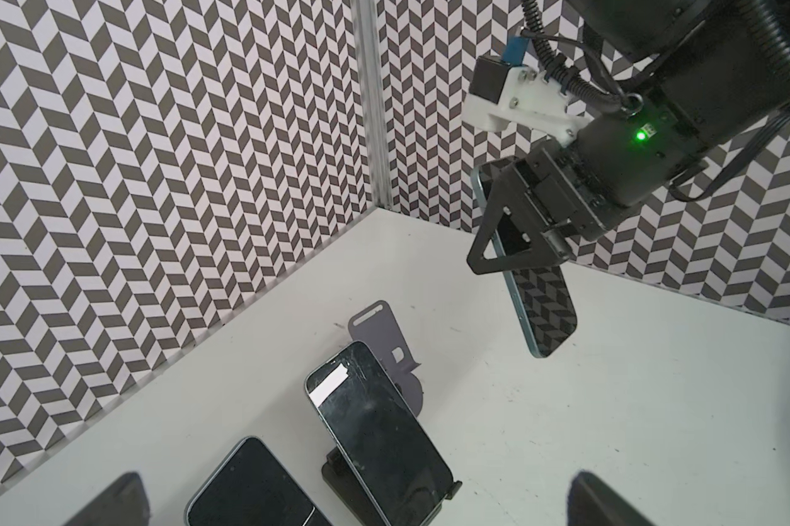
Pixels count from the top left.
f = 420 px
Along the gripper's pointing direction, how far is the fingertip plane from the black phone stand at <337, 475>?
0.239 m.

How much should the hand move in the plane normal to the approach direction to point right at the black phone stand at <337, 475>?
Left: 0.006 m, then down: 0.310 m.

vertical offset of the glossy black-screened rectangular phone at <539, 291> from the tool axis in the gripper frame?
Down: 0.082 m.

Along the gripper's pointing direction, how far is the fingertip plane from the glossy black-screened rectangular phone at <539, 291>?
0.212 m.

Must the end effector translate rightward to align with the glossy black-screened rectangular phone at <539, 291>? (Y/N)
Y.

